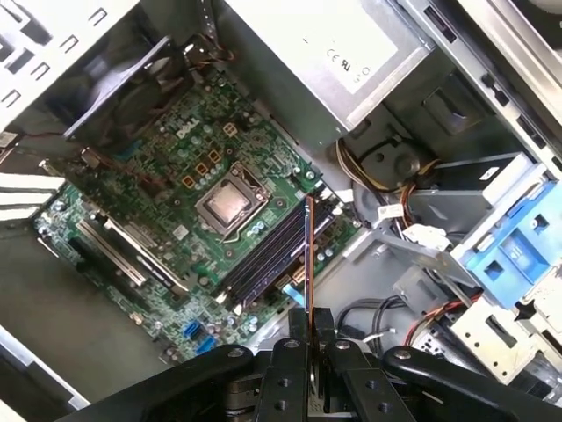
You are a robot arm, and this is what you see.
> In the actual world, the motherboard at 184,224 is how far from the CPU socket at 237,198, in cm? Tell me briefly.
Roughly 6.1 cm in a straight line.
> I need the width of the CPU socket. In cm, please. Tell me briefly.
I'd put it at 6.7 cm.
